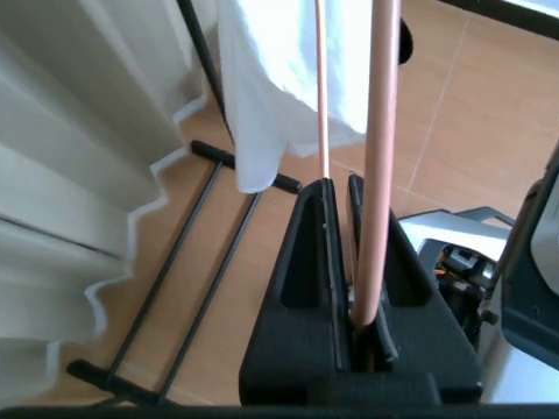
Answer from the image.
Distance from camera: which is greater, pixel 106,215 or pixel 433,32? Pixel 433,32 is further.
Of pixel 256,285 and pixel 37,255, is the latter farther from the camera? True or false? False.
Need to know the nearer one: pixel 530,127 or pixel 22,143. Looks like pixel 22,143.
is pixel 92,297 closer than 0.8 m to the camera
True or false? False.
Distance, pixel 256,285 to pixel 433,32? About 1.18 m apart.
